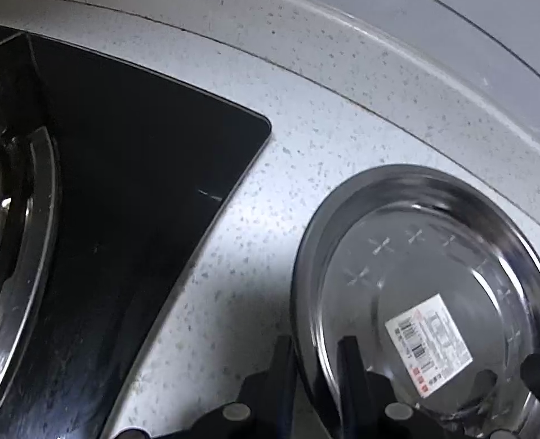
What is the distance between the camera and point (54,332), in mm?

98mm

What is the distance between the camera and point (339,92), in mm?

213mm

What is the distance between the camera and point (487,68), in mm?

168mm

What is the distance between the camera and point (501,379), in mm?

120mm

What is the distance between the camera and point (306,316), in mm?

109mm

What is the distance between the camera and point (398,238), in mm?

147mm

